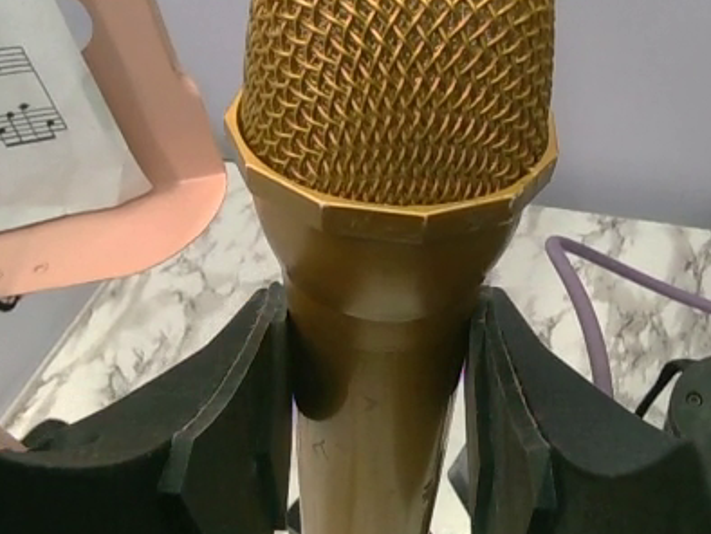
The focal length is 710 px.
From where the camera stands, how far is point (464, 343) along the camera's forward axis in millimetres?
129

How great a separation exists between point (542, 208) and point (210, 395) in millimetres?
748

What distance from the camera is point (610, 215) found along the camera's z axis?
0.81m

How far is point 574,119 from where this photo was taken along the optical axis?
0.73 meters

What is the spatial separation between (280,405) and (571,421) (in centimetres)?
5.0

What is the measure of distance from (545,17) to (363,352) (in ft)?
0.20

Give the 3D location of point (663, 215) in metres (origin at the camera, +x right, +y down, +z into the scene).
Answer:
(0.352, -0.058, 0.778)

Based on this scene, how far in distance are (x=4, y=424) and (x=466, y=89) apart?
77.3 centimetres

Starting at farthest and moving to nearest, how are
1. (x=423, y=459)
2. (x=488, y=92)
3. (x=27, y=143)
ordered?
1. (x=27, y=143)
2. (x=423, y=459)
3. (x=488, y=92)

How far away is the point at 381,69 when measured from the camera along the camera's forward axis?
0.292 ft

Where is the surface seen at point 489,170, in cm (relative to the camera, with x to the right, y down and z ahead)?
(1.9, -1.4, 9.8)

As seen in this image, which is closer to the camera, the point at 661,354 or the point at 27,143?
the point at 27,143

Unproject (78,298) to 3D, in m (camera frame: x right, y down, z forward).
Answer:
(-0.310, 0.034, 0.828)

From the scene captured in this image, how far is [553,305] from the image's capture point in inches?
27.98

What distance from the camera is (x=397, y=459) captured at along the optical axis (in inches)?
5.58

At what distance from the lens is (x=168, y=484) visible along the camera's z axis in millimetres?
67

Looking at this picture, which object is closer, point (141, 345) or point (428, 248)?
point (428, 248)

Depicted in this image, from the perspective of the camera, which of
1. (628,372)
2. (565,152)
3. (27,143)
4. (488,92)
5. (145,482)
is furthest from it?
(565,152)

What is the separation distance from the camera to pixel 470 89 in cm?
9.1

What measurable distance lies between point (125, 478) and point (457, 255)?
0.195 feet

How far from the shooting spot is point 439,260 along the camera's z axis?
0.10m

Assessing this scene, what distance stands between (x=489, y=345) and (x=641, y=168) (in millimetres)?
709

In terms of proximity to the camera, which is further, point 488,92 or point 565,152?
point 565,152
